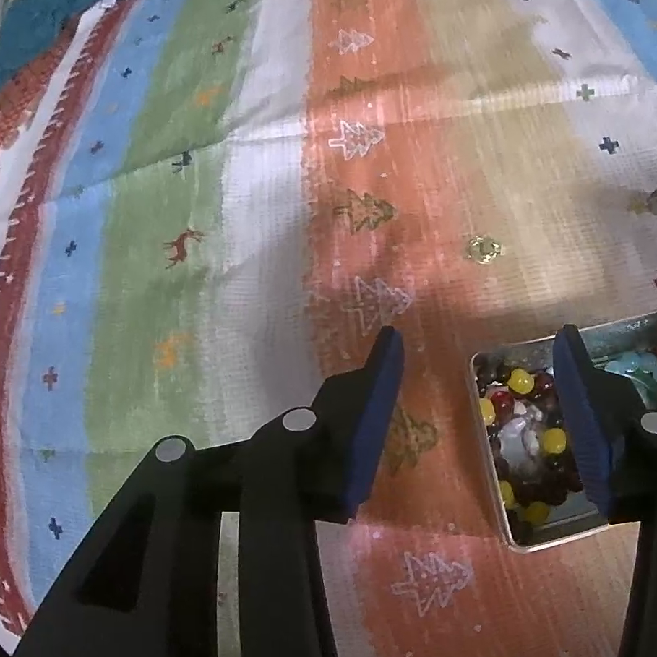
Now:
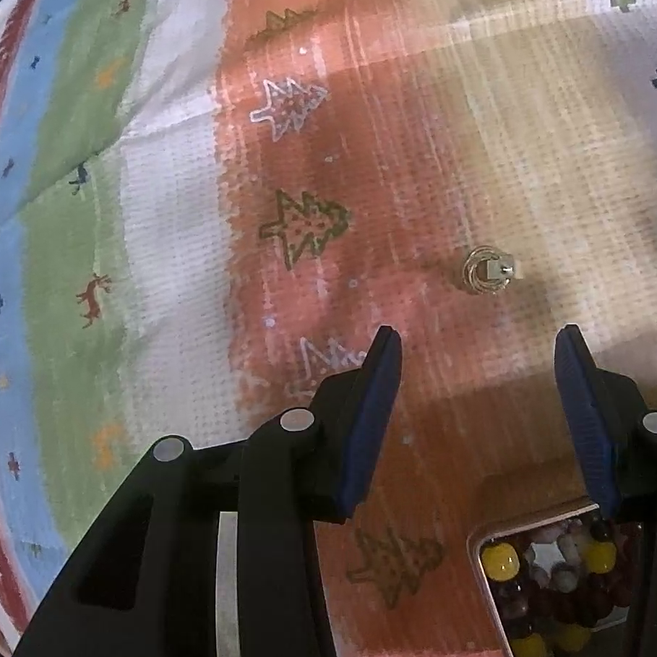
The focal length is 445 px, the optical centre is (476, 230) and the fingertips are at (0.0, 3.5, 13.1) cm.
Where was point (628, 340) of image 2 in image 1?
[574, 298]
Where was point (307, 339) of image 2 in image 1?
[360, 277]
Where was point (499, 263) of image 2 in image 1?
[490, 246]
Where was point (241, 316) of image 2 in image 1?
[316, 258]
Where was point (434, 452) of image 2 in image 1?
[438, 358]
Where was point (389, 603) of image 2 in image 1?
[392, 470]
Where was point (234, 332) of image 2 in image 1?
[310, 267]
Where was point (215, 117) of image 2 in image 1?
[303, 138]
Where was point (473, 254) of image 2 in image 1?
[473, 239]
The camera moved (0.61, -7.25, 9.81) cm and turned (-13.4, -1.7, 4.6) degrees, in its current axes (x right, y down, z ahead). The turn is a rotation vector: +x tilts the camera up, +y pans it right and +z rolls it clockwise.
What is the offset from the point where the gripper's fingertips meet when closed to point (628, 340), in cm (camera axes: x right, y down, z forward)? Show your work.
In image 1: (574, 298)
Lens distortion: small
With the camera's turn undone = (574, 298) rotated by (13.4, 1.7, -4.6) degrees = (588, 185)
Shift in y = 185 - 340 = -155 px
Pixels from centre = 185 - 230 = -45 px
Depth = (focal length * move down - pixels from centre * move ahead) / shift = (445 * (-7.25) - (-45) * 9.81) / (-155) = (-3226.25 - (-441.45)) / (-155) = -2784.8 / (-155) = 18.0 cm
Right of the camera ≈ 6.5 cm
Down from the camera ≈ 4.7 cm
Offset = (right, down, depth) - fingertips = (6.5, 4.7, 18.0) - (0.0, 3.5, 13.1) = (6.5, 1.2, 4.9) cm
Between the fingers? no
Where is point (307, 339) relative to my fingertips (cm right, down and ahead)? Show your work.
In image 1: (360, 277)
Lens distortion: large, but it mostly cancels out here
With the camera's turn undone = (360, 277) rotated by (13.4, 1.7, -4.6) degrees = (374, 181)
Shift in y = 181 - 339 = -158 px
Pixels from centre = 181 - 230 = -49 px
Depth = (focal length * move down - pixels from centre * move ahead) / shift = (445 * (-7.25) - (-49) * 9.81) / (-158) = (-3226.25 - (-480.69)) / (-158) = -2745.56 / (-158) = 17.4 cm
Right of the camera ≈ -7.1 cm
Down from the camera ≈ 4.6 cm
Offset = (right, down, depth) - fingertips = (-7.1, 4.6, 17.4) - (0.0, 3.5, 13.1) = (-7.1, 1.1, 4.3) cm
Between the fingers? no
